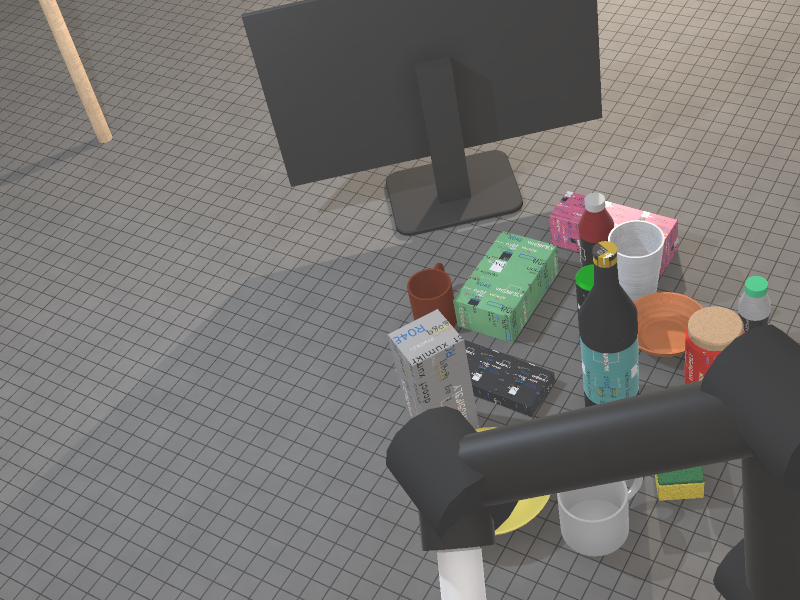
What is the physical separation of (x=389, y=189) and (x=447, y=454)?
988 mm

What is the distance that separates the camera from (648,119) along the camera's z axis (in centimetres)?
208.8

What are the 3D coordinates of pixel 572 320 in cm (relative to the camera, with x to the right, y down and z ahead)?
(26.2, 3.1, 177.8)

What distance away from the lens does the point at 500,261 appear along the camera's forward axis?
1.81 meters

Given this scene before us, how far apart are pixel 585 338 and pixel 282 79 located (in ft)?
2.12

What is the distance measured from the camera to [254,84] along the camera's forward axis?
236.6 cm

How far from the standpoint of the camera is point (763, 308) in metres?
1.61

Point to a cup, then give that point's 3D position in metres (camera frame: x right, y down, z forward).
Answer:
[641, 268], at (0.353, -0.046, 1.710)

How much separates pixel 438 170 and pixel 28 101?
39.53 inches

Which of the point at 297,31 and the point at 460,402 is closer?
the point at 460,402

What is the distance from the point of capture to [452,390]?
1551mm

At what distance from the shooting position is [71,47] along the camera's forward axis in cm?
215.6

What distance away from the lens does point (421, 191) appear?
2.03m

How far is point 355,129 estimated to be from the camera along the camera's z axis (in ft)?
6.23

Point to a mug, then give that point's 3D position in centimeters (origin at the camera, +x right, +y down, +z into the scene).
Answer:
(596,508), at (25.8, 27.3, 153.4)

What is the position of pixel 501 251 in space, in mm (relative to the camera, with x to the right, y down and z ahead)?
(158, -76, 1824)

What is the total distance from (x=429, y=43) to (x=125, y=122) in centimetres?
80.1

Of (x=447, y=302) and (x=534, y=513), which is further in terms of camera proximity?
(x=447, y=302)

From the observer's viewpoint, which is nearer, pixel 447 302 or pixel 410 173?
pixel 447 302
